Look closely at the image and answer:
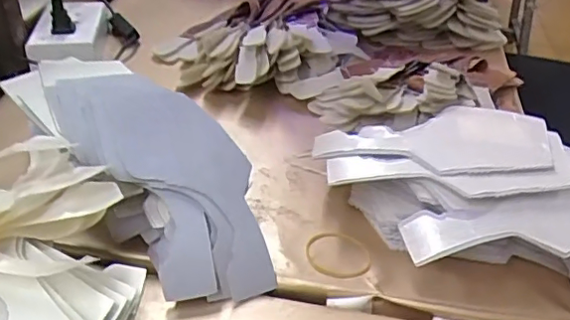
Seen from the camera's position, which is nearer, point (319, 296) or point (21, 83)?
point (319, 296)

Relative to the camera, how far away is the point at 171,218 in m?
0.401

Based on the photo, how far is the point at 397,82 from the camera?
20.71 inches

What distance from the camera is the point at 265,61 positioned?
57.8 cm

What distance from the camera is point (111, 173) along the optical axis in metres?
0.404

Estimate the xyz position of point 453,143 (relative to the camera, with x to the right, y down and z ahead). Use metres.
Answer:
(0.127, -0.012, 0.436)

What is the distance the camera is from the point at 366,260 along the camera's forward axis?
419 mm

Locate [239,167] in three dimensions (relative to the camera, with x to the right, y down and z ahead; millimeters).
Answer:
(-35, 6, 448)

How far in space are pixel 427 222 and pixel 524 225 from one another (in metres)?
0.065

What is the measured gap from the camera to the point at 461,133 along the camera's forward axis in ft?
1.478

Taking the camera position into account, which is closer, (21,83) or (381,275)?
(381,275)

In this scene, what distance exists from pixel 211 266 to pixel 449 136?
206 mm

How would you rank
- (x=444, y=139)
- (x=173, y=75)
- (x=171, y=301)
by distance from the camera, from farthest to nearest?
(x=173, y=75) → (x=444, y=139) → (x=171, y=301)

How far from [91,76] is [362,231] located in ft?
0.837

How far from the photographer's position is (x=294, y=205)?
0.469 meters

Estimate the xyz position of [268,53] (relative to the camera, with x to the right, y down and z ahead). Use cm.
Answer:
(-1.7, -10.8, 58.3)

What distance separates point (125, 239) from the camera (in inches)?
16.56

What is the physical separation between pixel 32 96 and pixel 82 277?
0.176m

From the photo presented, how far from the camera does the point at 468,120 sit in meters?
0.464

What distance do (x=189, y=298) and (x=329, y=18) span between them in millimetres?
433

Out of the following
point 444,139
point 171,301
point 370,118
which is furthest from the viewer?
point 370,118

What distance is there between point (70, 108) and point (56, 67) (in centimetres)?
6.6

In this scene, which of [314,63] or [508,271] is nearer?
[508,271]
